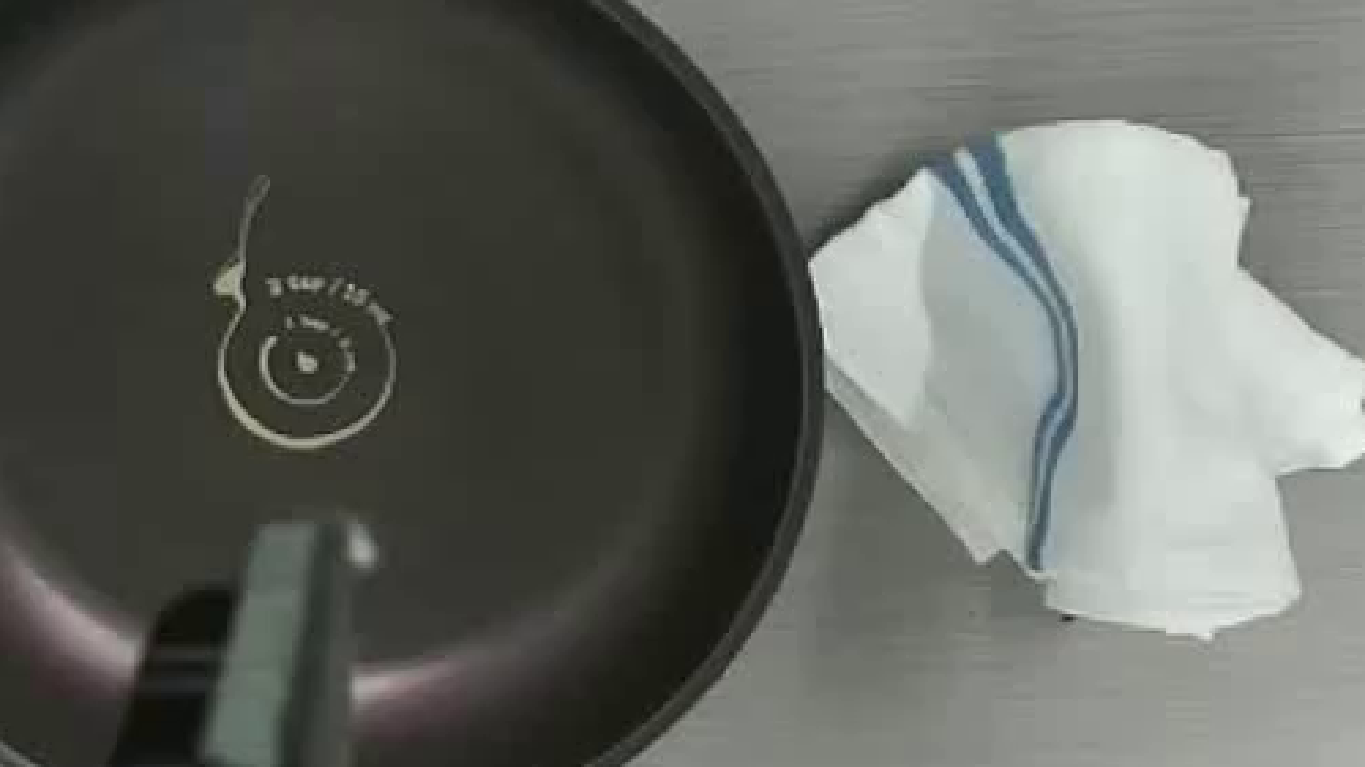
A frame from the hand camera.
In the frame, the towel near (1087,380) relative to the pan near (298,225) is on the right.
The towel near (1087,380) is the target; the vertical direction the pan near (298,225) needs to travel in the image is down.
